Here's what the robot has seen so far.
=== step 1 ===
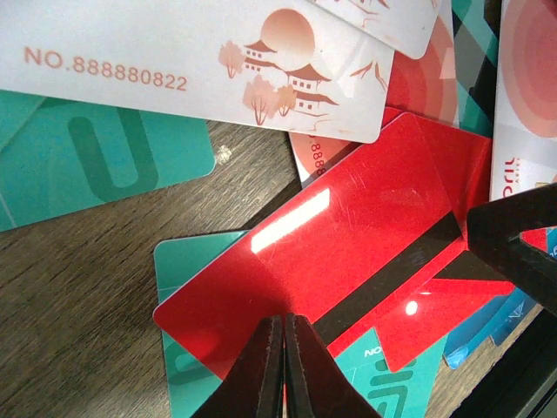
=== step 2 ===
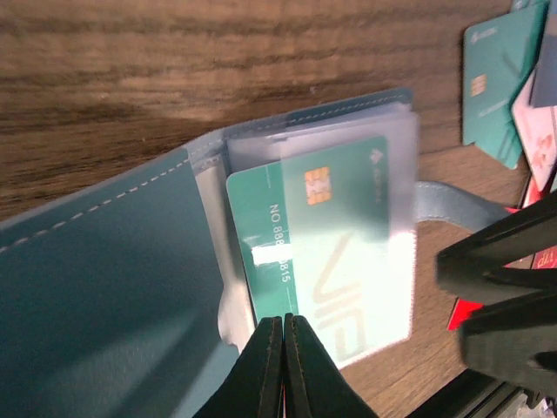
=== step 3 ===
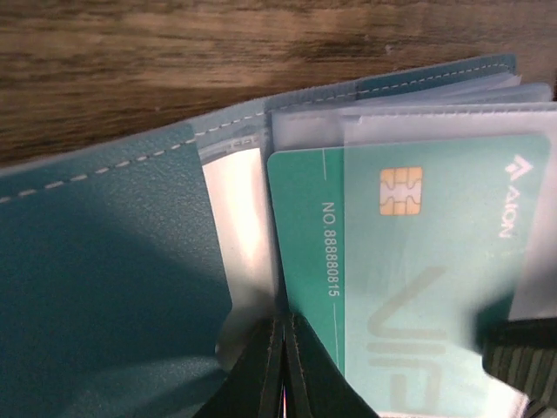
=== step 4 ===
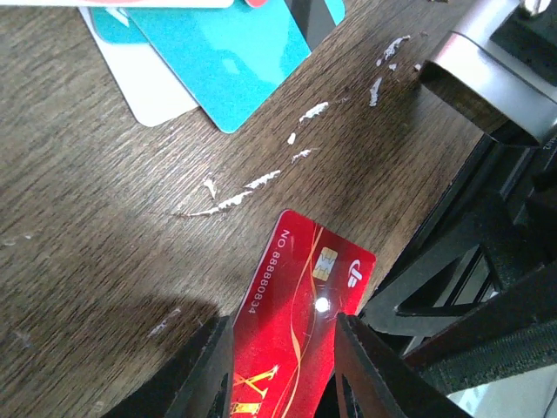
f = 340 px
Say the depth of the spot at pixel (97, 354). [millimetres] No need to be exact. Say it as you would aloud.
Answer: Seventy-seven millimetres.
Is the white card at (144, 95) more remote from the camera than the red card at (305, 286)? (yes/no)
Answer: No.
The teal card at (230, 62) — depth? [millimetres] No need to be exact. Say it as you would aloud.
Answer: Eighty-one millimetres.
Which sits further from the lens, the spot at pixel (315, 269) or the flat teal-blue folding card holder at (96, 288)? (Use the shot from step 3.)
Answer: The spot at pixel (315, 269).
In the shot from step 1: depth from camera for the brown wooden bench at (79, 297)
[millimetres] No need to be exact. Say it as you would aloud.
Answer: Seventy-five millimetres.
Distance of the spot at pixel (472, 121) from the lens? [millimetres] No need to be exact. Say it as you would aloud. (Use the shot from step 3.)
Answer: Sixty-three millimetres.
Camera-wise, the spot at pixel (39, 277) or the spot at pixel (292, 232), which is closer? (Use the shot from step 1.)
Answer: The spot at pixel (39, 277).
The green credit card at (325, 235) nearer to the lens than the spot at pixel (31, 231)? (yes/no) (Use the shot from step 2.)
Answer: No.
